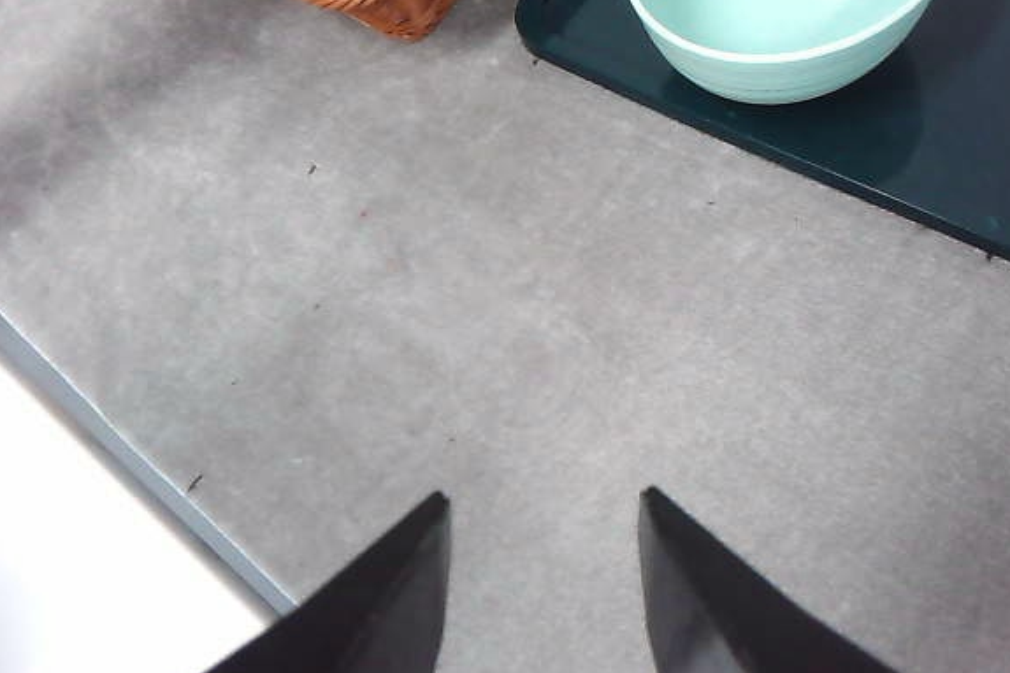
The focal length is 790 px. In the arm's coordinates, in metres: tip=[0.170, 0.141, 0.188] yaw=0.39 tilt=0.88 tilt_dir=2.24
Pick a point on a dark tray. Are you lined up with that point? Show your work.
Dark tray: pixel (961, 136)
Spot straight below the gripper: (698, 631)
Gap right in the image ≈ 0.115 m
Gap up in the image ≈ 0.173 m
Image right, in the arm's axes = (cos(yaw), sin(yaw)) = (cos(0.39), sin(0.39)) = (0.925, 0.380)
Image up, in the arm's axes = (-sin(yaw), cos(yaw)) = (-0.380, 0.925)
Move = gap right * image right + gap up * image up = 0.115 * (0.925, 0.380) + 0.173 * (-0.380, 0.925) = (0.041, 0.204) m
New position = tip + move = (0.170, 0.141) + (0.041, 0.204) = (0.211, 0.345) m
Length of the move = sqrt(0.041^2 + 0.204^2) = 0.208 m
Lined up (within 0.02 m)? 0.208 >= 0.02, so no
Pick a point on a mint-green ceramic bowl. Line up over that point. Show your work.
Mint-green ceramic bowl: pixel (770, 4)
Spot straight below the gripper: (698, 631)
Gap right in the image ≈ 0.054 m
Gap up in the image ≈ 0.252 m
Image right, in the arm's axes = (cos(yaw), sin(yaw)) = (cos(0.39), sin(0.39)) = (0.925, 0.380)
Image up, in the arm's axes = (-sin(yaw), cos(yaw)) = (-0.380, 0.925)
Move = gap right * image right + gap up * image up = 0.054 * (0.925, 0.380) + 0.252 * (-0.380, 0.925) = (-0.046, 0.254) m
New position = tip + move = (0.170, 0.141) + (-0.046, 0.254) = (0.124, 0.395) m
Length of the move = sqrt((-0.046)^2 + 0.254^2) = 0.258 m
Lined up before the move (within 0.02 m)? 0.258 >= 0.02, so no
